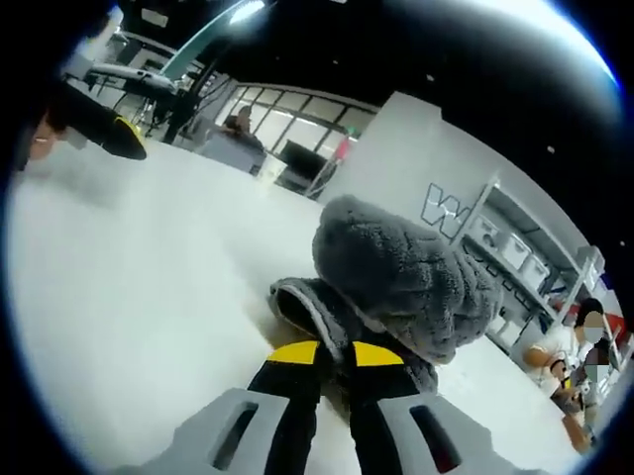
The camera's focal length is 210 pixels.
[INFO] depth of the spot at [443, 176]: 2191 millimetres.
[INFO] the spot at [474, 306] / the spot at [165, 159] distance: 451 millimetres.
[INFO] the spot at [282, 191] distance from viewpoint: 646 millimetres.
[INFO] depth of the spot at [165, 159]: 268 millimetres.
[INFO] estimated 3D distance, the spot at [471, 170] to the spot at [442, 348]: 2769 millimetres.
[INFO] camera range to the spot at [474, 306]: 89 millimetres.
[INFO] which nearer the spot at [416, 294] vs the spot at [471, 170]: The spot at [416, 294].
